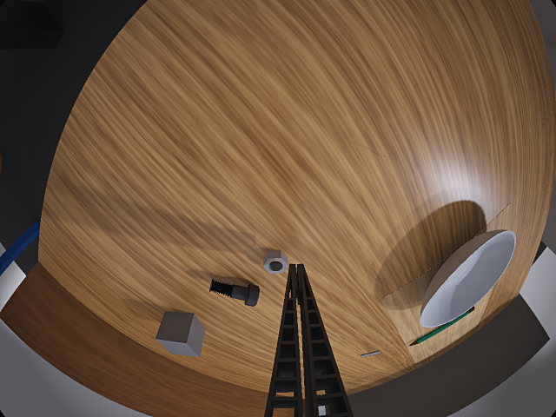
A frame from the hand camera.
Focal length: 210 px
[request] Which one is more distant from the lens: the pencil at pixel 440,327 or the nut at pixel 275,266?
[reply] The pencil
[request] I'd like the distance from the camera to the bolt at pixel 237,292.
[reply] About 15.9 cm
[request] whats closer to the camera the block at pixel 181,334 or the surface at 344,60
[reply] The surface at 344,60
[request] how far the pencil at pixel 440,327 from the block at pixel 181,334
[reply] About 40.7 cm
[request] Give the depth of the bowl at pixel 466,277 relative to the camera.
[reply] About 19.1 cm
